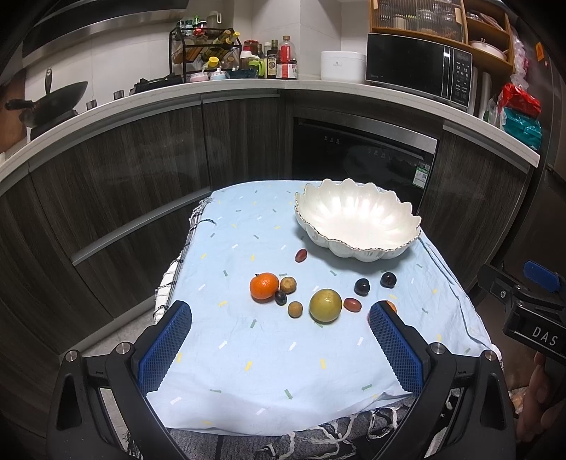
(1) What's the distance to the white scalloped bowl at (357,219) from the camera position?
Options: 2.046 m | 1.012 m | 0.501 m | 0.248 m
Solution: 0.501 m
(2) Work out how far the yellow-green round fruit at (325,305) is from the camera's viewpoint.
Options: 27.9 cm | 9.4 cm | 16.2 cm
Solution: 27.9 cm
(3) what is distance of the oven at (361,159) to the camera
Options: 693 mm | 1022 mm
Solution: 693 mm
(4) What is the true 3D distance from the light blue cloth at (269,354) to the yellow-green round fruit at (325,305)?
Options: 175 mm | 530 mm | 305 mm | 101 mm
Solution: 101 mm
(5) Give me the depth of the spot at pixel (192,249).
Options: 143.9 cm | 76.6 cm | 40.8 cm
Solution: 40.8 cm
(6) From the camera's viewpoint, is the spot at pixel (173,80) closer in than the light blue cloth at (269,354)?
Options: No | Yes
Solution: No
